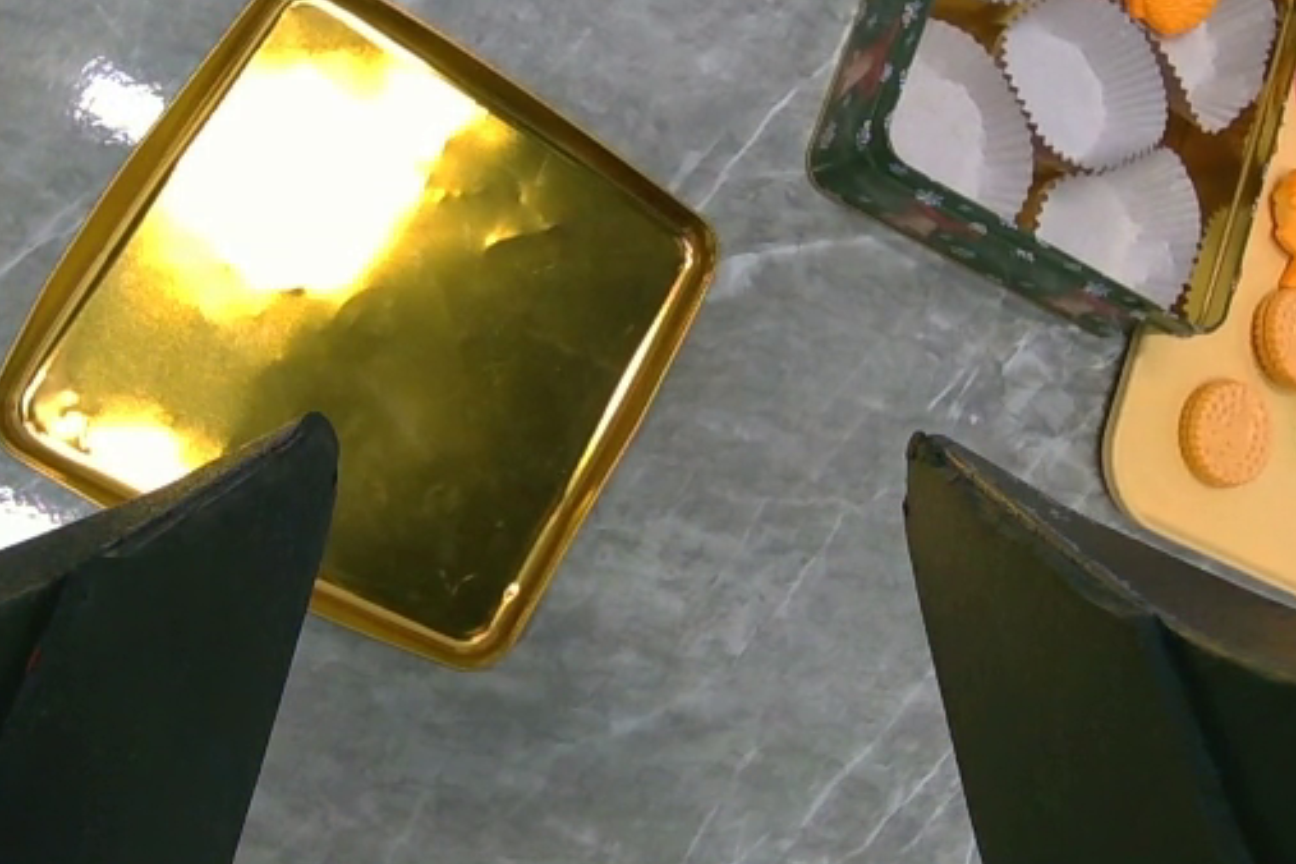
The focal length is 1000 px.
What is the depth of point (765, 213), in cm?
38.1
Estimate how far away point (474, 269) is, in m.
0.340
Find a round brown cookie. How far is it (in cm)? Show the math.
Location: (1225, 428)
Edge pixels: (1224, 379), (1224, 486)
Apparent size = 486 − 379 = 107 px
True size ≈ 4.8 cm
Depth = focal length × true size / apparent size = 1000 × 4.8 / 107 = 44.9 cm
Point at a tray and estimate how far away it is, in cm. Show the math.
Location: (361, 233)
Edge pixels: (115, 180), (615, 464)
Apparent size = √((615 − 115)² + (464 − 180)²) = 575 px
True size ≈ 18.2 cm
Depth = focal length × true size / apparent size = 1000 × 18.2 / 575 = 31.7 cm
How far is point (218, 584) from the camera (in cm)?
11.1
